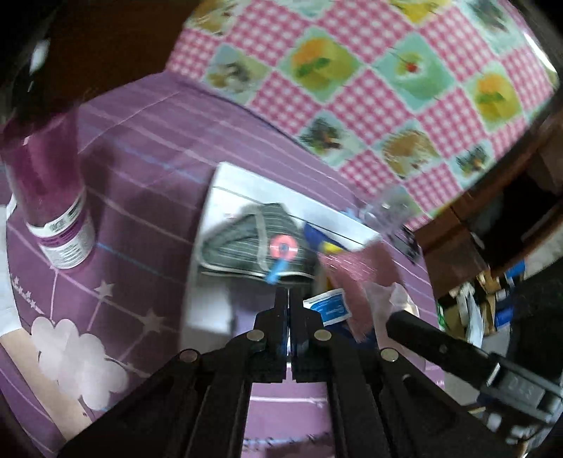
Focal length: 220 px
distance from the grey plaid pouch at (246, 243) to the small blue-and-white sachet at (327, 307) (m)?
roughly 0.087 m
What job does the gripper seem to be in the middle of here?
It seems to be sorting or packing small items in a white box on a table.
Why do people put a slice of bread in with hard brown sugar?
Its moisture softens the sugar
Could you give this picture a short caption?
Gripper over a cluttered white box
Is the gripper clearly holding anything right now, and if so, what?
Nothing clearly visible
